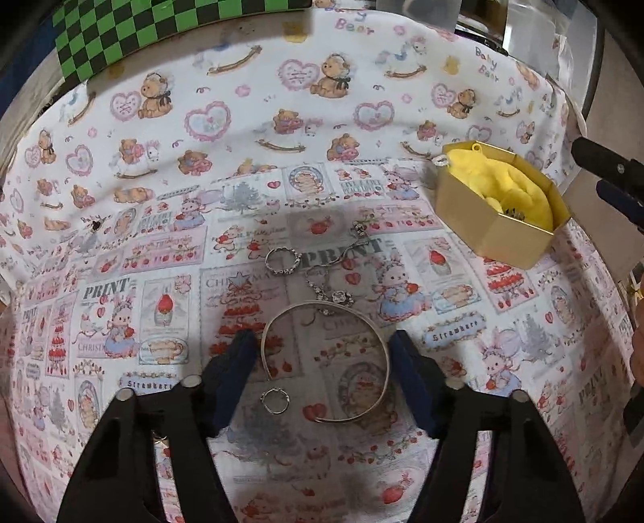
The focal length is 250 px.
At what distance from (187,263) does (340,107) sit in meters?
0.162

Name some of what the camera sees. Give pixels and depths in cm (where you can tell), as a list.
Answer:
- gold hexagonal box (483, 225): 13.8 cm
- small ring (275, 401)
- silver open bangle (384, 354)

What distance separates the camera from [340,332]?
126 millimetres

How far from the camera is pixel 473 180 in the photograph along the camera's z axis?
7.05 inches

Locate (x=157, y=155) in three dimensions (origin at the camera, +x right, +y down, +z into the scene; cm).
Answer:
(-13.3, -9.2, 15.4)

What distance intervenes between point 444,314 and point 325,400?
3.19 inches

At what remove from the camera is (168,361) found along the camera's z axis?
0.111 meters

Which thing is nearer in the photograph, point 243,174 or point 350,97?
point 350,97

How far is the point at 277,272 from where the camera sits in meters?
0.145

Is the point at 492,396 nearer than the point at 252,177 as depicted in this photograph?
Yes

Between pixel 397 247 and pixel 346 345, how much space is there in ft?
0.242

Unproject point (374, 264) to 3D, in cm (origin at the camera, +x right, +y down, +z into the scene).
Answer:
(3.3, -0.3, 14.9)

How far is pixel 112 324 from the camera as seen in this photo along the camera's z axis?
117 millimetres

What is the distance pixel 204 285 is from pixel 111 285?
83 millimetres

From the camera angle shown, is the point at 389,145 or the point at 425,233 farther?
the point at 389,145

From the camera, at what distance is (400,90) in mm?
157

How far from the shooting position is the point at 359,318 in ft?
0.426

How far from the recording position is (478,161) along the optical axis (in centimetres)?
18.0
